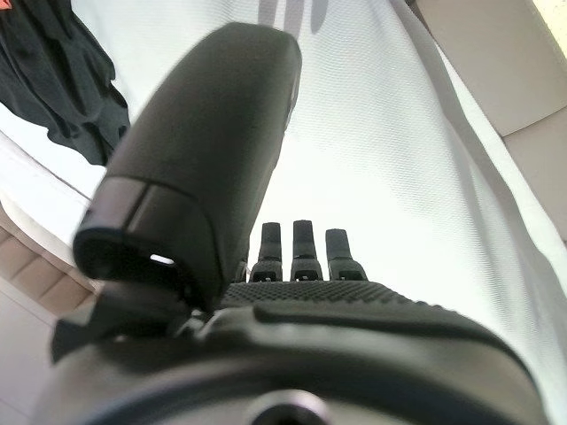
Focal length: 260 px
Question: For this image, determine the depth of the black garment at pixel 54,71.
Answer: 0.348 m

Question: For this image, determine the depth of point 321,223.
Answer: 0.416 m

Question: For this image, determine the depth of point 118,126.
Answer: 0.437 m

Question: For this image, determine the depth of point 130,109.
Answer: 0.418 m

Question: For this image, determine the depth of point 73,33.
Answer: 0.341 m

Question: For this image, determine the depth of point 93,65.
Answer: 0.362 m

